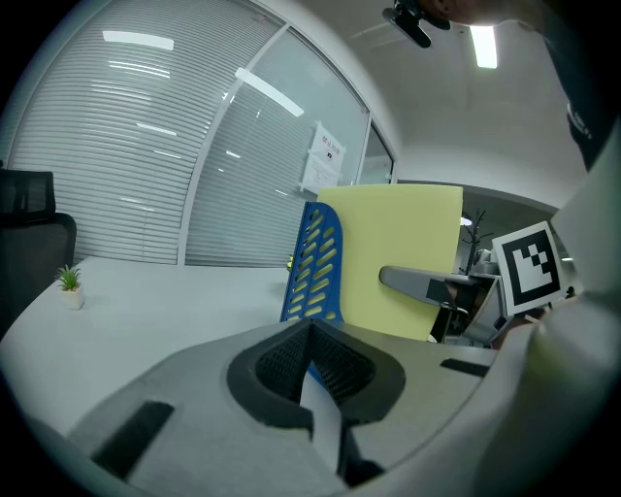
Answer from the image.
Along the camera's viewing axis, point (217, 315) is 0.32 m out.
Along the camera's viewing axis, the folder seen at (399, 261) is 0.16 m out.
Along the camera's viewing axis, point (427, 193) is 0.14 m out.
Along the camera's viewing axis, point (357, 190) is 0.20 m out.
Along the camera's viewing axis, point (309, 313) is 0.24 m out.
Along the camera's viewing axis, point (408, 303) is 0.15 m out.
